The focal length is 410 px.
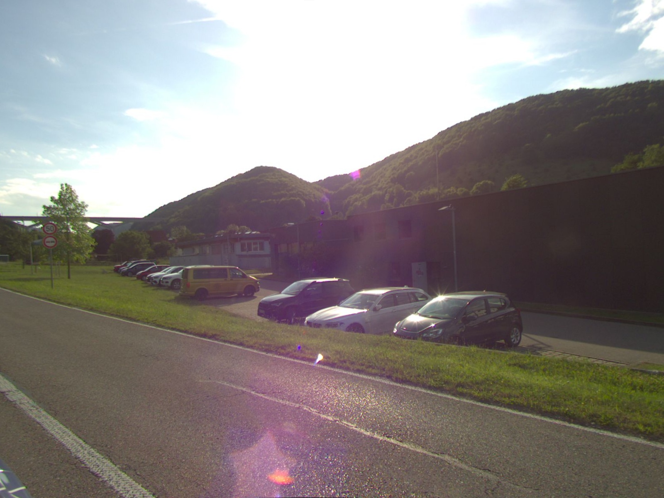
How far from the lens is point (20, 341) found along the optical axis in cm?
696

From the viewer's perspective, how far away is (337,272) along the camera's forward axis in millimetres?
35025

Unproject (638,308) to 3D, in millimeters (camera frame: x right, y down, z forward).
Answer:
(12391, 2351, 17454)

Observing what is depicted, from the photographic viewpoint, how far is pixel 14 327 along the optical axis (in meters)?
8.52

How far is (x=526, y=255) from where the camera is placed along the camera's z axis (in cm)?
2129

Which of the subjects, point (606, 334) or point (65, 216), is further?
point (65, 216)

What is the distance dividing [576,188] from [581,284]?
13.8 ft

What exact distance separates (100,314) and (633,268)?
19.6 m

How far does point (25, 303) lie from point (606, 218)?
2246cm

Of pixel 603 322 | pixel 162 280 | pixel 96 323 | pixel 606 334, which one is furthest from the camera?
pixel 162 280

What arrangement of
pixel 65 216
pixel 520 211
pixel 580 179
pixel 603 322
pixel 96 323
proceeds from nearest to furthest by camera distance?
pixel 96 323
pixel 603 322
pixel 580 179
pixel 520 211
pixel 65 216

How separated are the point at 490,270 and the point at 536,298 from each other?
279 centimetres

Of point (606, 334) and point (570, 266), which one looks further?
point (570, 266)

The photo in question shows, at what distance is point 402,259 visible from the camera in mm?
28463

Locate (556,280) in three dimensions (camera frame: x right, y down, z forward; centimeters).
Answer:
(1055, 146, 2008)

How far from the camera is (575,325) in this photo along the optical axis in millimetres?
14707

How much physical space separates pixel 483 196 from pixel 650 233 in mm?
7735

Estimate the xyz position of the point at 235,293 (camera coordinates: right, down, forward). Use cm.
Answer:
(-589, 262, 2500)

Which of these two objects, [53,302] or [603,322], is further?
[603,322]

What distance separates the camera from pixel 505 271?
22.2 meters

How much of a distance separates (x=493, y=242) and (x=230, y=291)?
15.2 metres

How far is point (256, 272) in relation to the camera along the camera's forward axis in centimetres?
5059

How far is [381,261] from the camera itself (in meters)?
30.4
